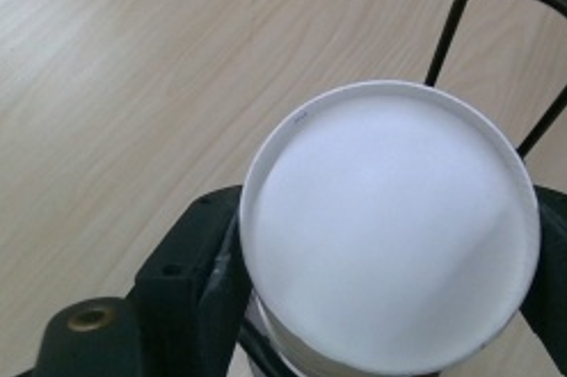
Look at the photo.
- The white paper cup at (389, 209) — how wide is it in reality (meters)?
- approx. 0.051 meters
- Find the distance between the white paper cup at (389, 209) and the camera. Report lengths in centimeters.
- approx. 8.6 centimeters
